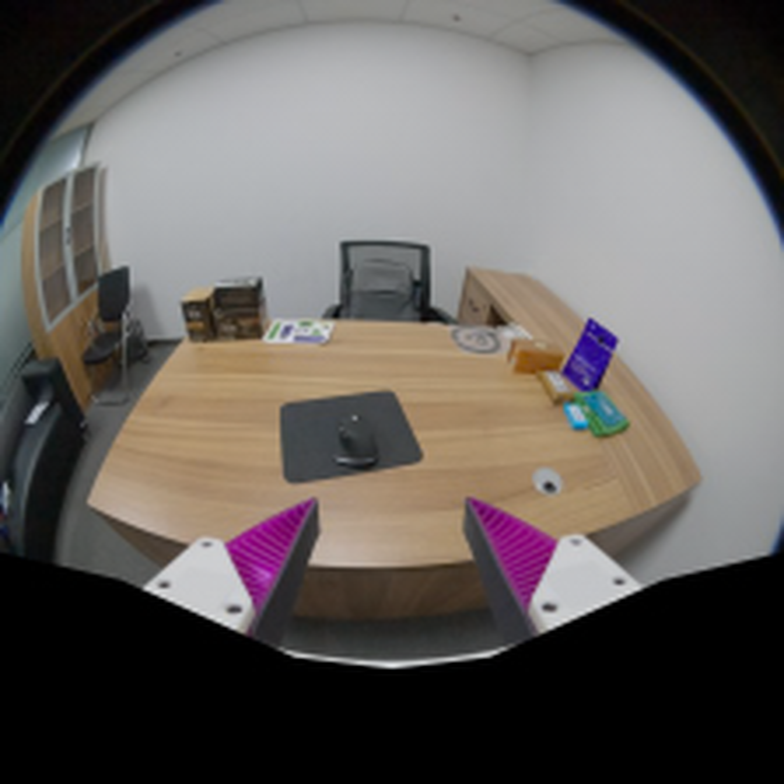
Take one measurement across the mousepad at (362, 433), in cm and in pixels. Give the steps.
True size ~ 26.5 cm
Endpoints: (280, 444), (412, 427)
Apparent size = sqrt((412 - 280)**2 + (444 - 427)**2) = 133 px
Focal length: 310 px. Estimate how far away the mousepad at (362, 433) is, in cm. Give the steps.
Depth = focal length * true size / apparent size = 310 * 26.5 / 133 = 61.8 cm
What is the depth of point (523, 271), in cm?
185.0
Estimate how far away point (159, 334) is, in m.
2.008
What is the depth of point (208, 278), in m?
1.809
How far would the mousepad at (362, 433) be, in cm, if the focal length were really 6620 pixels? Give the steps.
Depth = focal length * true size / apparent size = 6620 * 26.5 / 133 = 1319.0 cm
